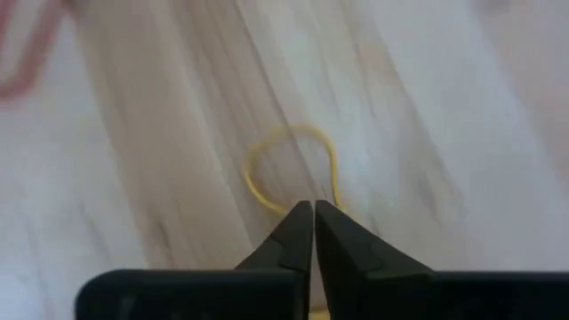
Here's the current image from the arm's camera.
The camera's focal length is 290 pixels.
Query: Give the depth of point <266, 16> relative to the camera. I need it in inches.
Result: ~5.2 inches
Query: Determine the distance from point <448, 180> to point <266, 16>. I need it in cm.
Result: ~10.7 centimetres
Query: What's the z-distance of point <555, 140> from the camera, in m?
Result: ~0.119 metres
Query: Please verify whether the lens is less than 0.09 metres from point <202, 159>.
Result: Nope
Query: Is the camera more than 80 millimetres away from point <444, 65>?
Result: Yep
